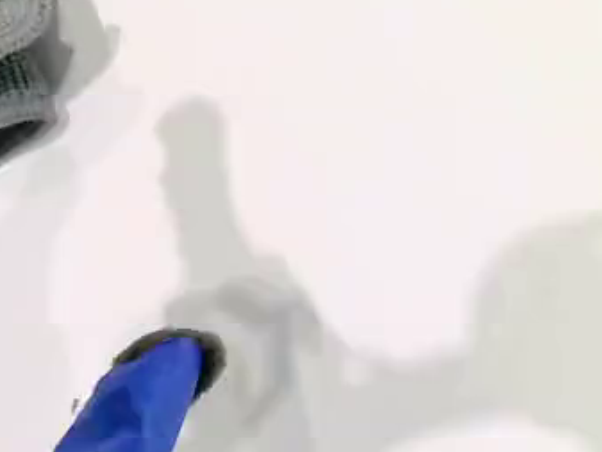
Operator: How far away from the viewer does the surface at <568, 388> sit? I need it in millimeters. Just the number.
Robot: 166
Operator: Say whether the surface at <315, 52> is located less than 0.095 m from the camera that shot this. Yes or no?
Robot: no
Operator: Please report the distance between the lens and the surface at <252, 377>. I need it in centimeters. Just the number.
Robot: 18.4
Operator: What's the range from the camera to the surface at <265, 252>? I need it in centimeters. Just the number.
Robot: 18.0
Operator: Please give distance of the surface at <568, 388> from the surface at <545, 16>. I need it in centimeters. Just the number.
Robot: 7.3
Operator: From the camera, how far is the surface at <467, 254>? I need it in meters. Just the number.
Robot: 0.168
